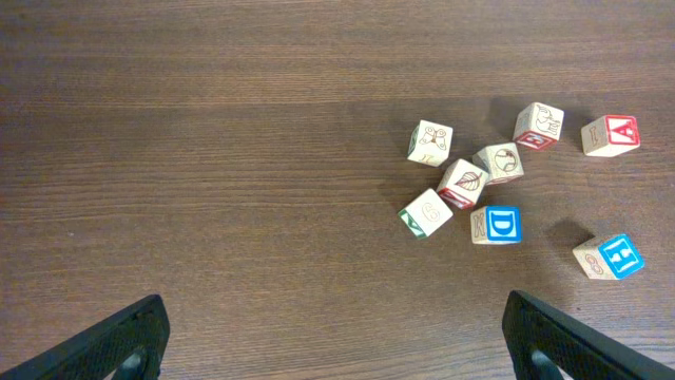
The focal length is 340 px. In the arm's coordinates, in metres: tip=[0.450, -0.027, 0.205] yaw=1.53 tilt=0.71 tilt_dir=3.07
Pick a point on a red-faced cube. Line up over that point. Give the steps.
Red-faced cube: at (540, 117)
Going straight down, the gripper lands at: (328, 291)
Error right in the image ~ 0.194 m
Error up in the image ~ 0.156 m
Image right, in the arm's axes = (cos(yaw), sin(yaw)) = (cos(1.53), sin(1.53)) = (0.041, 0.999)
Image up, in the arm's axes = (-sin(yaw), cos(yaw)) = (-0.999, 0.041)
Move = error right * image right + error up * image up = 0.194 * (0.041, 0.999) + 0.156 * (-0.999, 0.041) = (-0.148, 0.200) m
Target = tip + move = (0.450, -0.027) + (-0.148, 0.200) = (0.302, 0.173) m
Length of the move = sqrt((-0.148)**2 + 0.200**2) = 0.249 m
Already lined up (within 0.02 m)? 0.249 >= 0.02, so no
